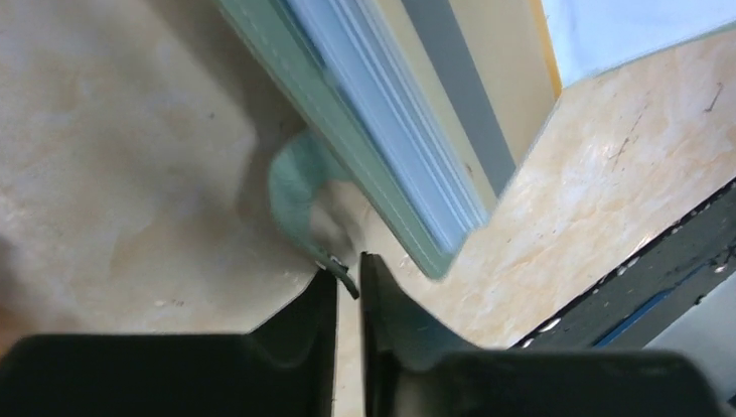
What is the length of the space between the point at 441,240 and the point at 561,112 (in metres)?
0.09

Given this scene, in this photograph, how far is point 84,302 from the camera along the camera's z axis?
115mm

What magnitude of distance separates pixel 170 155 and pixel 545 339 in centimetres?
23.9

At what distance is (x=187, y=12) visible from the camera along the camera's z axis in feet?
0.31

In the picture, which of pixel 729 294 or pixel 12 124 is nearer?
pixel 12 124

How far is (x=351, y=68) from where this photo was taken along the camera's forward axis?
8.5 cm

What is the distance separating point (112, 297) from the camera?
0.12 metres

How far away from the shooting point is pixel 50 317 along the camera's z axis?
112 millimetres

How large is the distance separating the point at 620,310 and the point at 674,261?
5.1 centimetres

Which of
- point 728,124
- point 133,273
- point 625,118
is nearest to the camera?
point 133,273

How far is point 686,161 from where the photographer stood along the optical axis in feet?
0.80

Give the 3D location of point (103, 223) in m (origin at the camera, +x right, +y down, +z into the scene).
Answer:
(-0.067, 0.004, 0.107)

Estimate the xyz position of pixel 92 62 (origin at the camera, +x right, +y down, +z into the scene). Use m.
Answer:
(-0.059, -0.031, 0.090)

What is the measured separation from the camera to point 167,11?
0.304ft

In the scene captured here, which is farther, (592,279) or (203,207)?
(592,279)

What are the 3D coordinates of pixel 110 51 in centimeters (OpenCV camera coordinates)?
(-5.5, -3.4, 9.1)

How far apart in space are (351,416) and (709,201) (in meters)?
0.26

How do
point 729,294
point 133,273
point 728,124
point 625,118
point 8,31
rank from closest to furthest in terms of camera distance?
point 8,31
point 133,273
point 625,118
point 728,124
point 729,294

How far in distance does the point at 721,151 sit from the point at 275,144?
0.895 ft

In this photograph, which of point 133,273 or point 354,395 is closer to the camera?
point 133,273

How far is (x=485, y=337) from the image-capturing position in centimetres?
23.1

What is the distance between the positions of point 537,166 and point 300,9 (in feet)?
0.45

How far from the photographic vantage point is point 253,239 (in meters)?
0.13
